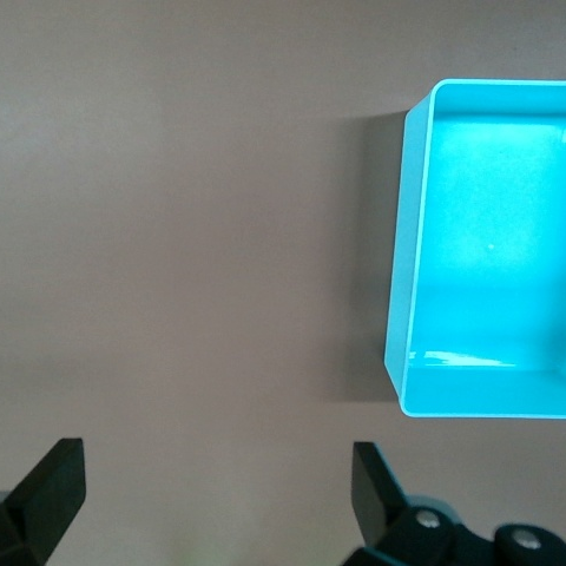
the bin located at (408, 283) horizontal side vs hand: right
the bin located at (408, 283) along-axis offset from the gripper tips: 0.288 m
